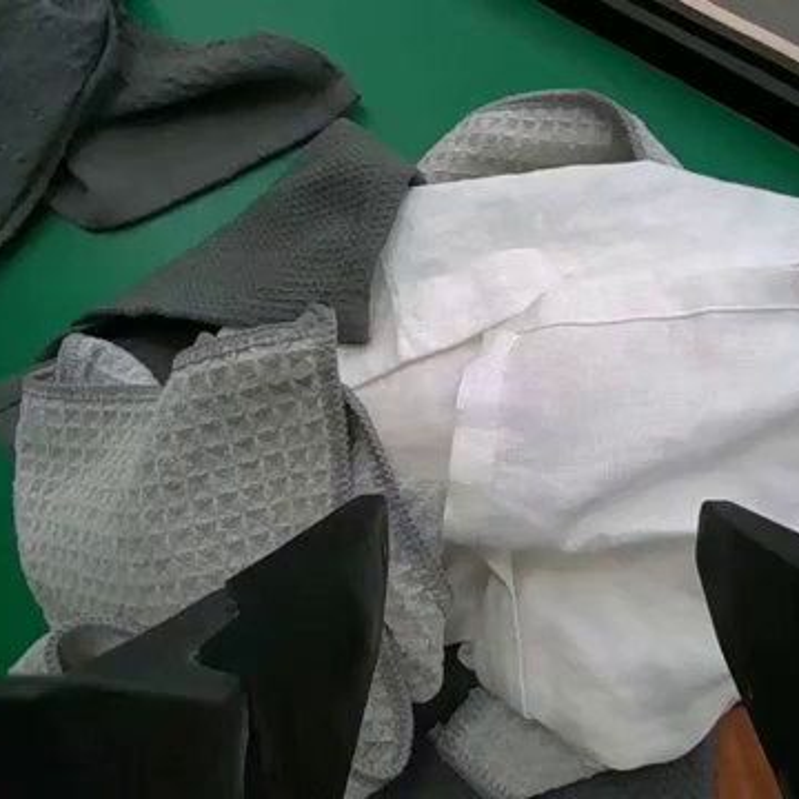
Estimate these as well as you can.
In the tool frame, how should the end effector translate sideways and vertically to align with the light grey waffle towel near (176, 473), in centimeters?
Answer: left: 9.3 cm, down: 3.0 cm
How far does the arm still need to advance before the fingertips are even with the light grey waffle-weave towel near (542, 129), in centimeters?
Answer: 19.0 cm
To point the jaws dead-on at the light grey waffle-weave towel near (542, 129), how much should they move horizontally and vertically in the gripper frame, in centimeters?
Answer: right: 1.2 cm, up: 5.9 cm
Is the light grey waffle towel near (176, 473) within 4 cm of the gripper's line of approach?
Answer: no
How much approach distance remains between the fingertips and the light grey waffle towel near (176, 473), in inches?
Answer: 3.2 in
